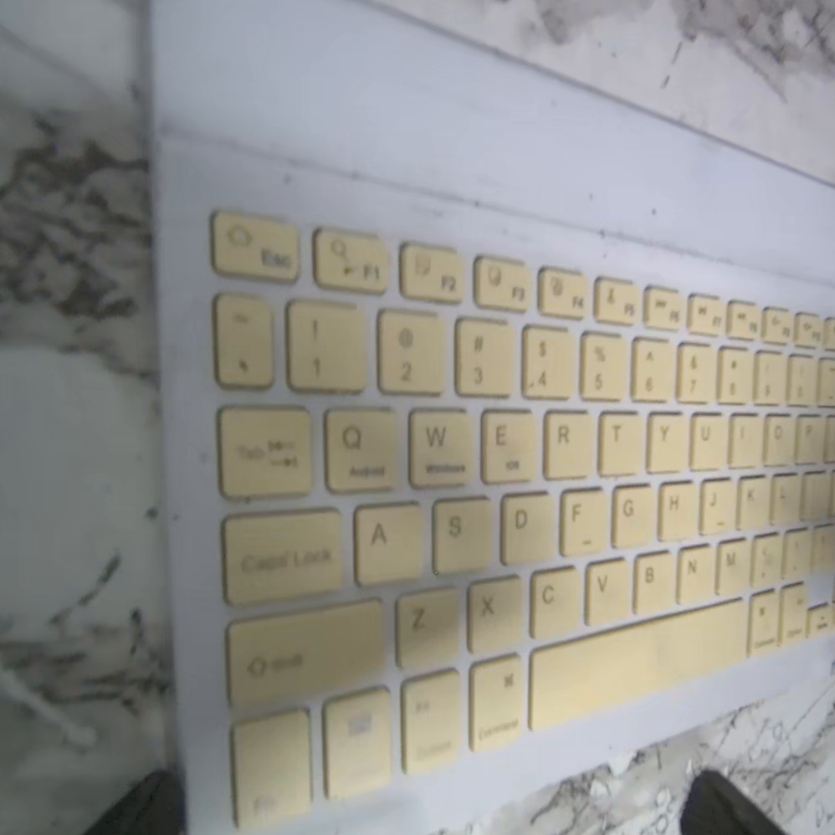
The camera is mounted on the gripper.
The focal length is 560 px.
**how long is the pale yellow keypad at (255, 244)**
Somewhere around 0.014m.

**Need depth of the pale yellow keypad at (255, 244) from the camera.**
I'd say 0.091m.

